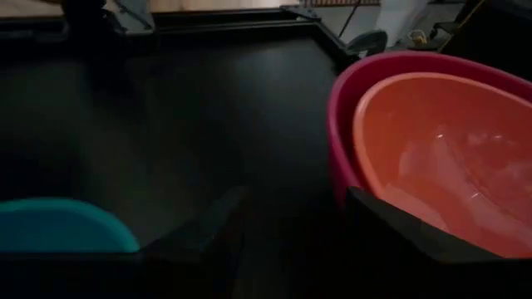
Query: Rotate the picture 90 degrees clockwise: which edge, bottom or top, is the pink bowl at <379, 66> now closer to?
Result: bottom
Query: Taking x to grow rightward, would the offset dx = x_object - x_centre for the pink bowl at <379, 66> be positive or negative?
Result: positive
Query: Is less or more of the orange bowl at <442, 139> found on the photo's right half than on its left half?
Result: more
